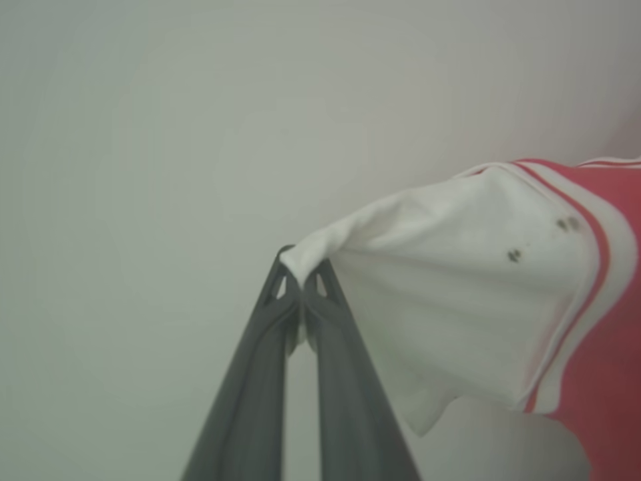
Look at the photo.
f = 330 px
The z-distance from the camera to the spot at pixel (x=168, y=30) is 10.5 inches.
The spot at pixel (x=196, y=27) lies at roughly 10.6 inches from the camera.
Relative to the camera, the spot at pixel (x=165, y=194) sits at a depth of 12.1 inches.
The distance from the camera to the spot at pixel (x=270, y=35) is 10.9 inches.
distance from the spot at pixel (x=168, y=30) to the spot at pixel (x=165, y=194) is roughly 5.6 inches
